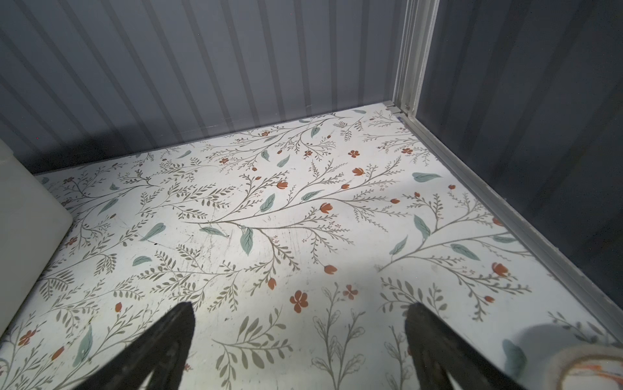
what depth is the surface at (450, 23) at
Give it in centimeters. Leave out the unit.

32.4

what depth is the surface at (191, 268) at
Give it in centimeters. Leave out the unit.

23.2

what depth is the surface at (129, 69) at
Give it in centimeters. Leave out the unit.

37.9

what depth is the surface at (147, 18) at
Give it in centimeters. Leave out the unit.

34.0

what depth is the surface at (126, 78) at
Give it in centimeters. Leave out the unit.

38.7

